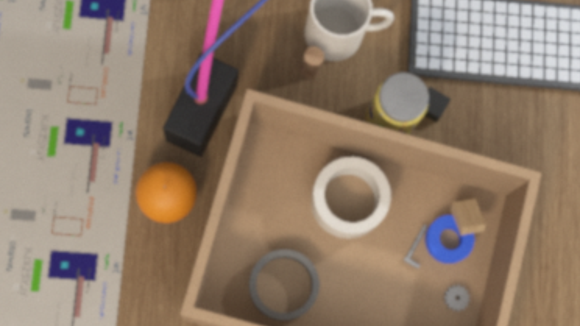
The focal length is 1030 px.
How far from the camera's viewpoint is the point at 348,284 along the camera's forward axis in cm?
140.7

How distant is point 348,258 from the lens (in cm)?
141.4

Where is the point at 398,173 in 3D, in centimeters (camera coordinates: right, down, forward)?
(15.3, 1.5, 144.3)

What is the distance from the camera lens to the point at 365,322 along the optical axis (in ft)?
4.586

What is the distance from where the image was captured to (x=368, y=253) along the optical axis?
1418 millimetres

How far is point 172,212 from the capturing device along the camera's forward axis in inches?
53.30

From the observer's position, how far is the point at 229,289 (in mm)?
1396

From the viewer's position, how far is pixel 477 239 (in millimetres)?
1431

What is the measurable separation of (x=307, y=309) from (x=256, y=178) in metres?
0.196

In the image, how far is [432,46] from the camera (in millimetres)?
1471

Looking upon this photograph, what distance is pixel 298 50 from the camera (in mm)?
1474

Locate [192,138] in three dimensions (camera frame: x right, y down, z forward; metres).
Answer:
(-0.128, -0.033, 1.355)

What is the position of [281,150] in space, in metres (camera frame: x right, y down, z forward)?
(-0.012, -0.017, 1.440)
